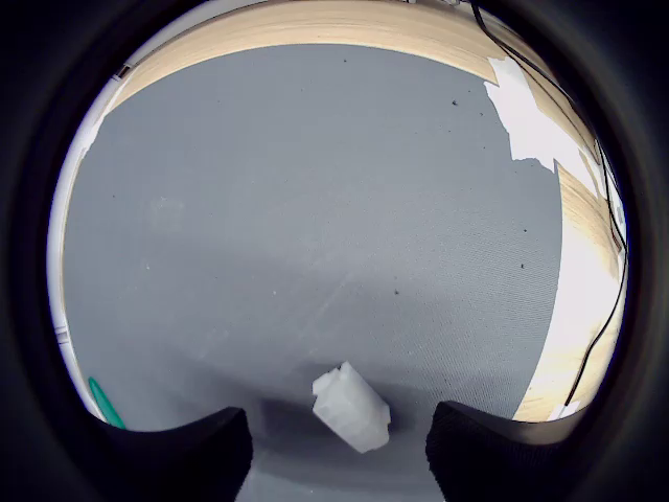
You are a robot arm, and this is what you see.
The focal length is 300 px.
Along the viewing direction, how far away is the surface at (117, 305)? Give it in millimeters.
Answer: 103 mm
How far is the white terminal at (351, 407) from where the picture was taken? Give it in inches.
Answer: 2.9 in
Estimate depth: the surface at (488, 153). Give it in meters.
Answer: 0.089 m
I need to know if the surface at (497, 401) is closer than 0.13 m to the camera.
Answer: yes
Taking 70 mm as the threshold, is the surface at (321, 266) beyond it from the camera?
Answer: yes
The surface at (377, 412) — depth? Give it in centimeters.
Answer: 7.8 cm
